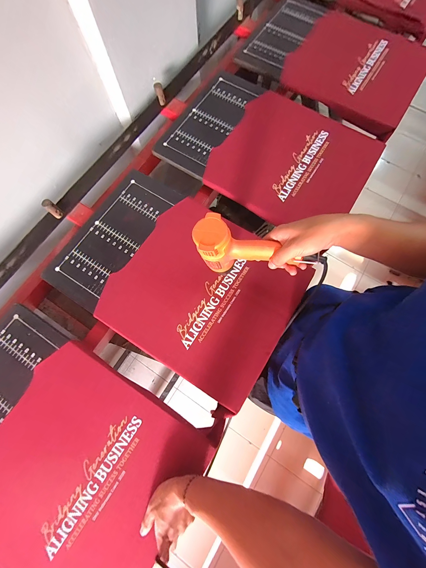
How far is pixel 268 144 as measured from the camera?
70.5 cm

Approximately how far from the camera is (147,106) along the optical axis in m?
0.735

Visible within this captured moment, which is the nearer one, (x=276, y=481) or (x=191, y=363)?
(x=191, y=363)

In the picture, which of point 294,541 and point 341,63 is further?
point 341,63

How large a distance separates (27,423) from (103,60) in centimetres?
91.2

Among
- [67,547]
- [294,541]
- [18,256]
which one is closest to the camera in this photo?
[294,541]

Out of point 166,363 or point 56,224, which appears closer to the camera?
point 166,363

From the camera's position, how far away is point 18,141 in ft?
2.074

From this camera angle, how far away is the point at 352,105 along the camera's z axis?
2.507 feet

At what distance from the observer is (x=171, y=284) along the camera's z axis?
58.6cm

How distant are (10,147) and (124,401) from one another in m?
0.742

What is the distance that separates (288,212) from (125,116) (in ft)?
1.988

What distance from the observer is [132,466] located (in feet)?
1.582

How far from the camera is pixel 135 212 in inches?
25.30

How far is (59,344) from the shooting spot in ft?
1.815

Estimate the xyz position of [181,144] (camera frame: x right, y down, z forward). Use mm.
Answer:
(-99, -435, 707)

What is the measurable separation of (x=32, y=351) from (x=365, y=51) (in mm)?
1479

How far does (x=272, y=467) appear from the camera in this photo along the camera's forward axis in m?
1.239

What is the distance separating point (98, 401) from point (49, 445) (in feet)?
0.443

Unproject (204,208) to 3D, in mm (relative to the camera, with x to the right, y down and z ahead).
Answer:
(-23, -206, 624)

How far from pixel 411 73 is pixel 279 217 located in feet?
2.920

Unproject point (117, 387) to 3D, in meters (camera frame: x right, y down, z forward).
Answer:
(-0.217, 0.235, 0.516)

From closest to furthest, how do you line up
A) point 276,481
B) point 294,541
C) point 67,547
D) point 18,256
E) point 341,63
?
point 294,541 → point 67,547 → point 18,256 → point 341,63 → point 276,481
